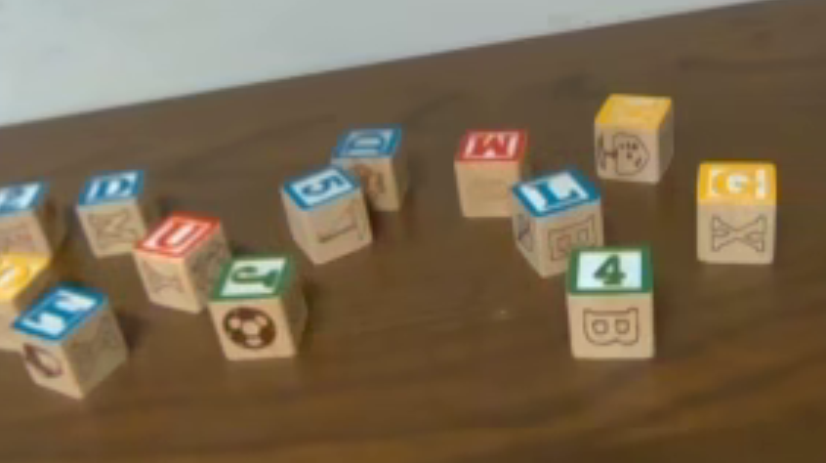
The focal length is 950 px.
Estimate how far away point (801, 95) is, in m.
0.497
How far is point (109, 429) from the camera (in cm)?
36.4
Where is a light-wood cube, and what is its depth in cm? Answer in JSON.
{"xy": [736, 194], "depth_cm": 37.5}
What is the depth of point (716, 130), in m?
0.479
